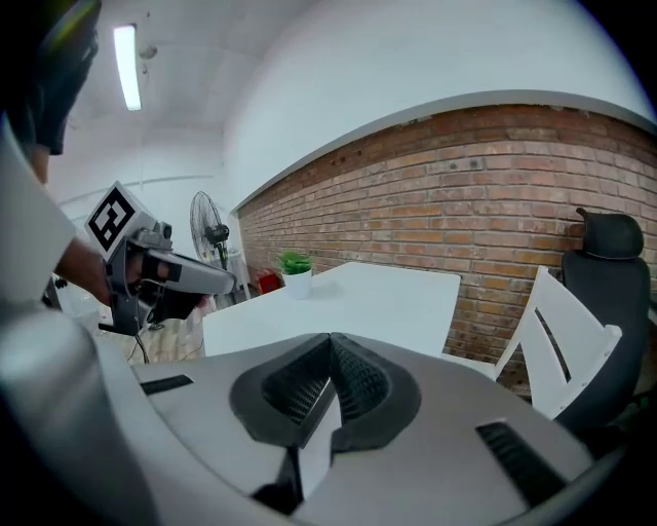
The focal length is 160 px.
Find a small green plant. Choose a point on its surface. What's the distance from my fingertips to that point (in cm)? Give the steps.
Where the fingertips would meet: pixel (320, 331), depth ~ 10.7 cm
Small green plant: pixel (293, 263), depth ~ 50.6 cm
Forward = object depth - fingertip depth = 50.6 - 10.7 = 39.9 cm
Right of the fingertips ~ -11.6 cm
Down from the fingertips ~ -3.6 cm
Straight-line distance = sqrt(forward**2 + right**2 + down**2) = sqrt(39.9**2 + (-11.6)**2 + (-3.6)**2) = 41.7 cm
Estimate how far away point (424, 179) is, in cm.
57.4
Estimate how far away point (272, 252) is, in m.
1.734
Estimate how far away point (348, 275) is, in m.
0.716
